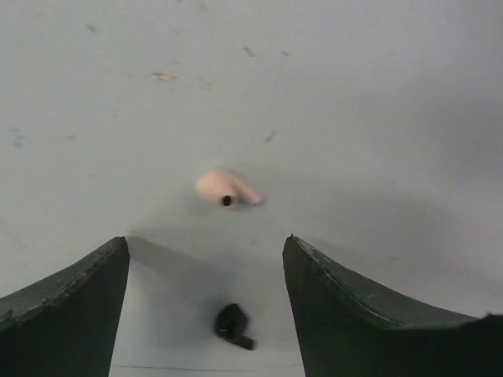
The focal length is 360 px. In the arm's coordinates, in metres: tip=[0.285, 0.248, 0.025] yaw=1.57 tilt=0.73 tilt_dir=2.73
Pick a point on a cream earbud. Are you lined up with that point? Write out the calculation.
Cream earbud: pixel (222, 188)
Where the gripper would land if lowered vertically: (195, 235)
Error right in the picture ≈ 0.008 m
Error up in the picture ≈ 0.023 m
Picture right, in the arm's axes = (cos(yaw), sin(yaw)) = (cos(1.57), sin(1.57)) = (0.001, 1.000)
Picture up, in the arm's axes = (-sin(yaw), cos(yaw)) = (-1.000, 0.001)
Move = error right * picture right + error up * picture up = 0.008 * (0.001, 1.000) + 0.023 * (-1.000, 0.001) = (-0.023, 0.008) m
Goal = tip + move = (0.285, 0.248) + (-0.023, 0.008) = (0.262, 0.256) m
Length of the move = sqrt((-0.023)^2 + 0.008^2) = 0.024 m
Lined up (within 0.02 m)? 0.024 >= 0.02, so no
